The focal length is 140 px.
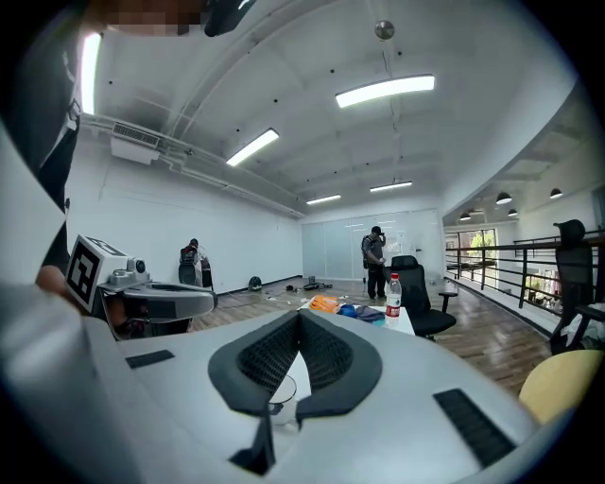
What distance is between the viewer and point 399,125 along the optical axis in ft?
7.795

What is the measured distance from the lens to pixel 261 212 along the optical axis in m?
4.869

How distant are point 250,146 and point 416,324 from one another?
3.205m

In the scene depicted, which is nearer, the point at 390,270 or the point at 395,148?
the point at 390,270

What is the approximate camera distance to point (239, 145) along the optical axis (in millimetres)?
3069

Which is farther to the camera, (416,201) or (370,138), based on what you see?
(416,201)

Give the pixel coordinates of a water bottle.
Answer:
(394, 289)

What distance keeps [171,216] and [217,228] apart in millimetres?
1218

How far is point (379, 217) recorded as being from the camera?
495.9cm

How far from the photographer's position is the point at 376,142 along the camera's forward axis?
3.104m

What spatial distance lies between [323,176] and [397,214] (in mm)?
3078

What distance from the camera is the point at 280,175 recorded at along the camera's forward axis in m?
4.797

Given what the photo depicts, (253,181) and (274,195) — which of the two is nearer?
(253,181)

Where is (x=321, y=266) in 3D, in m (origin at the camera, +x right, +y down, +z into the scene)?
(0.927, 1.117, 5.965)

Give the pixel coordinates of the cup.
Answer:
[281, 389]

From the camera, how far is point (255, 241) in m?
4.604

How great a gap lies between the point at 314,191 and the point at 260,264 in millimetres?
3665

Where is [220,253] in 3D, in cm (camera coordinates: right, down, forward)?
(-215.8, 38.1, 359.9)

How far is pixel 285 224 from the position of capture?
5862 mm

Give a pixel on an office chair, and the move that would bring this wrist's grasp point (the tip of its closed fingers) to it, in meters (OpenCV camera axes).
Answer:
(420, 283), offset (1.425, 0.459, 1.252)
